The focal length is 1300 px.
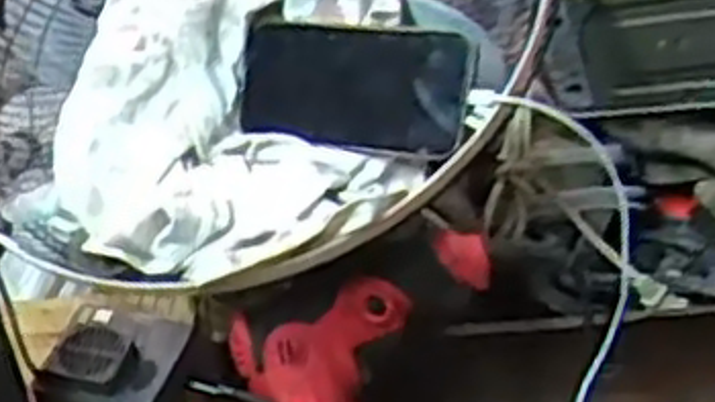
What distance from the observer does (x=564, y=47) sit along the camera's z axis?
0.94 metres

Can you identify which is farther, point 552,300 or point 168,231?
point 552,300

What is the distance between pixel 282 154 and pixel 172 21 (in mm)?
124

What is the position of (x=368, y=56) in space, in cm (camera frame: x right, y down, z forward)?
(0.7, -9.2, 82.6)

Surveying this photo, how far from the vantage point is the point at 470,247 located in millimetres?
817

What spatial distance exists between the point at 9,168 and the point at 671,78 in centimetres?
52.0

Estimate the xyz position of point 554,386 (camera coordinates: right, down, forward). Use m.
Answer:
(0.141, 0.134, 0.946)

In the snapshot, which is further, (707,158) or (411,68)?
(707,158)

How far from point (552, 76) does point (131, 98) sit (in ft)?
0.98

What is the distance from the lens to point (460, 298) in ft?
2.96

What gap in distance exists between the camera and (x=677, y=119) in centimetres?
95.3

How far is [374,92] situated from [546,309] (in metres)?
0.21

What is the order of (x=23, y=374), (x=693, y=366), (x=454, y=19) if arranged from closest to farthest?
(x=23, y=374) → (x=454, y=19) → (x=693, y=366)

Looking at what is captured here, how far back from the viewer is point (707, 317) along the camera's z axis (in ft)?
2.96

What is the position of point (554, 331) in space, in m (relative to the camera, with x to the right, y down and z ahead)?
(0.134, 0.090, 0.903)

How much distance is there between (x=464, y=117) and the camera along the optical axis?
78.6 cm

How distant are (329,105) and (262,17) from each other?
3.12 inches

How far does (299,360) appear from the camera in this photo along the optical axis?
2.735 ft

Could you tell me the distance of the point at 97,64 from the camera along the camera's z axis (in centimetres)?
88.4

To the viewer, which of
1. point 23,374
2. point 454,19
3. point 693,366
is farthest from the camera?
point 693,366

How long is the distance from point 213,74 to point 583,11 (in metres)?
0.26

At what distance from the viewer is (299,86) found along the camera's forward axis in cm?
84.6

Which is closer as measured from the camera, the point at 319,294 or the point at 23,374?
the point at 23,374
